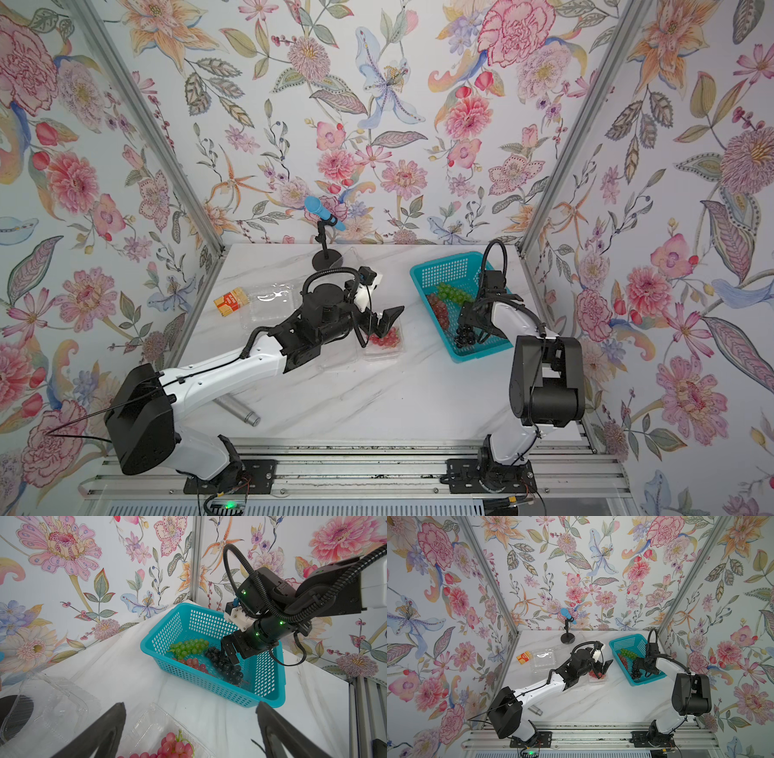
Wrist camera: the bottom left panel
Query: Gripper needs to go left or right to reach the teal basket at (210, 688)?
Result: right
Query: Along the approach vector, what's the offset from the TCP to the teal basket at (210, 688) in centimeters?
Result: roughly 19.4 centimetres
